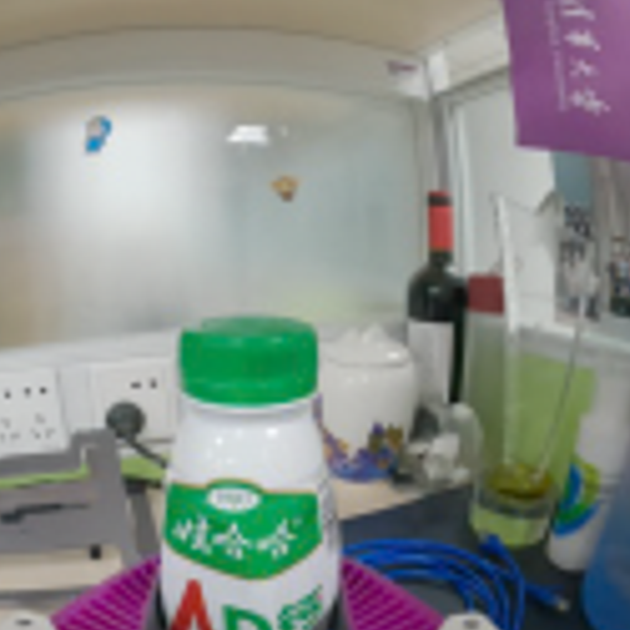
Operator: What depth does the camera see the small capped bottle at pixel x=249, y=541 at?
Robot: 9.0 centimeters
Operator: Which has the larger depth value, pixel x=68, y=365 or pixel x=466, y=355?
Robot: pixel x=466, y=355
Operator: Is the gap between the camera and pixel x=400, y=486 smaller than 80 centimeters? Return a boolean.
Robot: true
